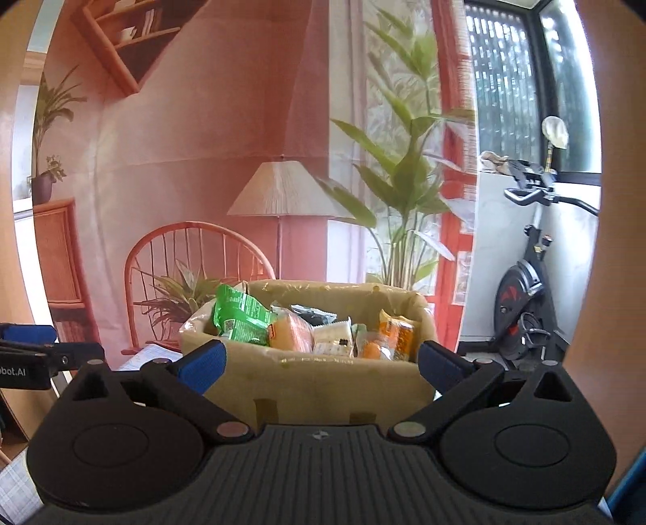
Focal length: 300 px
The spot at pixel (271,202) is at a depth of 63.9 cm.
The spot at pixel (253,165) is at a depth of 61.2 cm.
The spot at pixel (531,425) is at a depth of 4.9 cm.
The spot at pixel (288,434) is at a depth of 5.5 cm.
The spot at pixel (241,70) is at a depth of 54.6 cm.
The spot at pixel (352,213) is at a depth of 66.8 cm.
